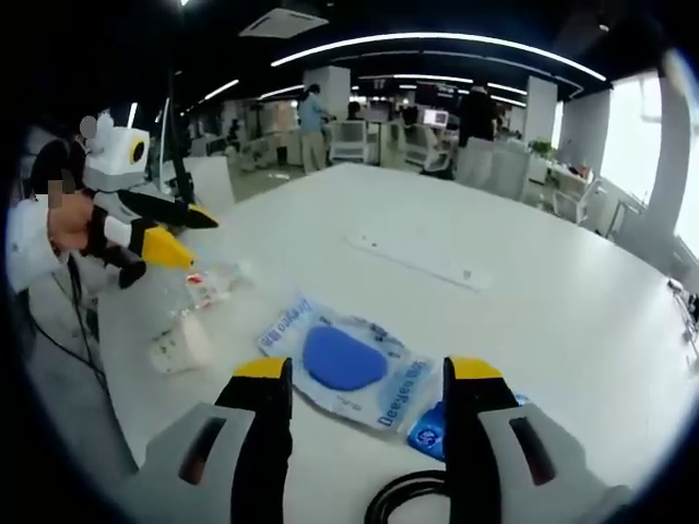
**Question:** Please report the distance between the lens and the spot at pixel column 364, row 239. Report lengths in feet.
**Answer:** Approximately 1.6 ft.

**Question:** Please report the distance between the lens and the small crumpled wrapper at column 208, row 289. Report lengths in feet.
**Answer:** Approximately 1.0 ft.

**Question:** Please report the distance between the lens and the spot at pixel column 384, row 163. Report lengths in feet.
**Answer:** Approximately 11.6 ft.

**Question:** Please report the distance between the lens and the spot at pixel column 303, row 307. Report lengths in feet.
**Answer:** Approximately 1.0 ft.

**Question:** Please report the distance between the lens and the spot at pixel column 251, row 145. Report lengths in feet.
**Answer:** Approximately 13.4 ft.

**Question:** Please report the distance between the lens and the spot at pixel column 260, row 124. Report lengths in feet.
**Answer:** Approximately 13.9 ft.

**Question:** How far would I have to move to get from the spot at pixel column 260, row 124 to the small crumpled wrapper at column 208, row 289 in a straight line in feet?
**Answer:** Somewhere around 17.5 ft.

